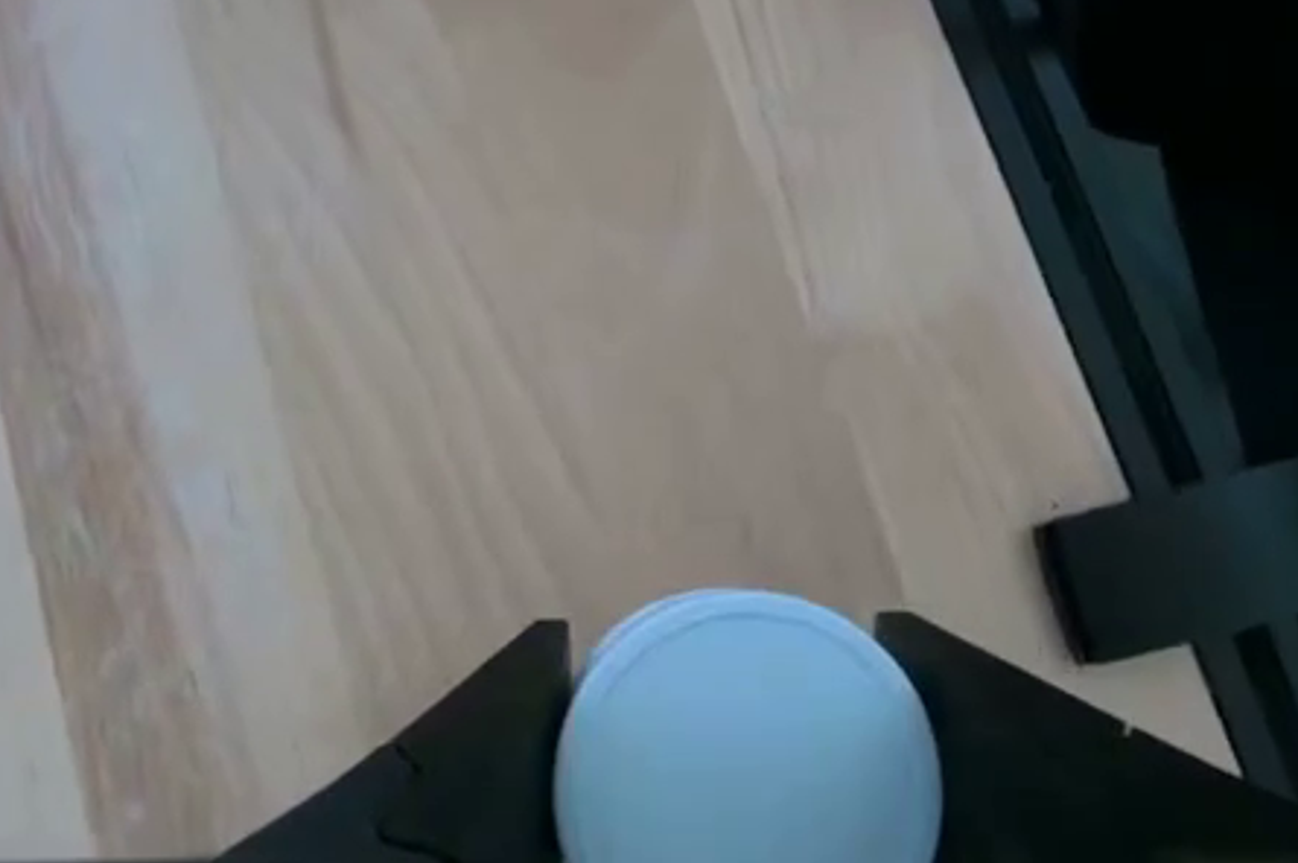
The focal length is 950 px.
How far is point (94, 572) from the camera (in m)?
0.161
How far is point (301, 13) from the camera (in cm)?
17.8
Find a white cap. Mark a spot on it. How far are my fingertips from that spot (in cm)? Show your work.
Where the fingertips would meet: pixel (717, 646), depth ≈ 11.0 cm
White cap: pixel (748, 759), depth ≈ 8.5 cm
Ahead = object depth − fingertip depth = 8.5 − 11.0 = -2.5 cm
Right of the fingertips ≈ 0.1 cm
Down from the fingertips ≈ 0.6 cm
Distance = √(ahead² + right² + down²) = √((-2.5)² + 0.1² + 0.6²) = 2.6 cm
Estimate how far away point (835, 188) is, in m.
0.175
